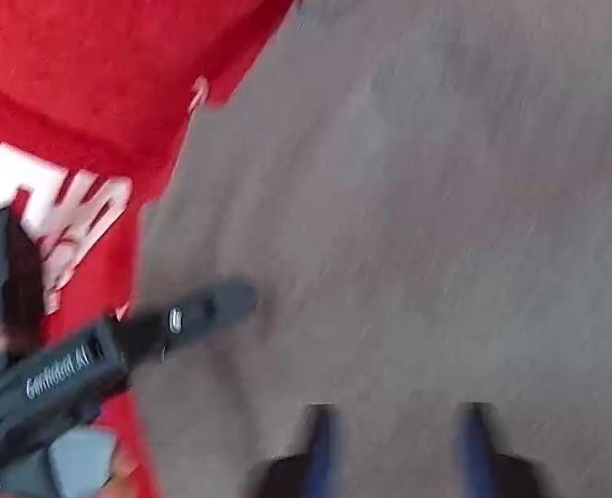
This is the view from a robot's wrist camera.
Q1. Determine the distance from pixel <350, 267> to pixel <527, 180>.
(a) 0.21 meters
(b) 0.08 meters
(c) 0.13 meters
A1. (b) 0.08 meters

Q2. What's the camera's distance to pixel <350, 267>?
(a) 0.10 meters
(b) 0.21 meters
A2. (b) 0.21 meters

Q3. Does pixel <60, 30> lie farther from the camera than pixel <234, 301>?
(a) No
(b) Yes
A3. (b) Yes

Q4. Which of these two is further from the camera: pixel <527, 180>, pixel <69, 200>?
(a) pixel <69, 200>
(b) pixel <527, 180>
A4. (a) pixel <69, 200>

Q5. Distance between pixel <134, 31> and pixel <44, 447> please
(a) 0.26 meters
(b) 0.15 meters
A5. (a) 0.26 meters

